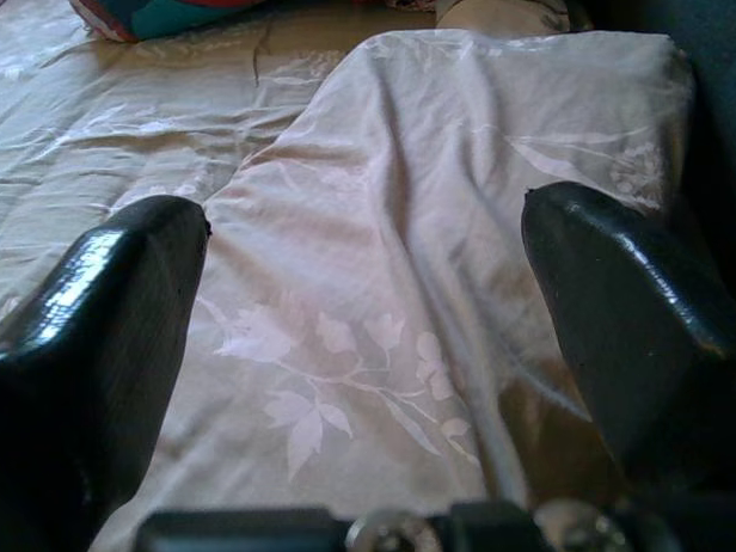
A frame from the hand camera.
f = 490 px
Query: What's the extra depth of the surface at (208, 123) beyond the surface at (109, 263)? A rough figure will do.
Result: 616 millimetres.
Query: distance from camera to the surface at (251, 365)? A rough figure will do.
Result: 282 millimetres.
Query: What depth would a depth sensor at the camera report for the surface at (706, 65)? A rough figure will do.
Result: 419 millimetres.
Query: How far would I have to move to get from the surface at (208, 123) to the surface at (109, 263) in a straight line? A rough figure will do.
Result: 681 millimetres.
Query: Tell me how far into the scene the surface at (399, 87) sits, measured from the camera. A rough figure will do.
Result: 465 millimetres.
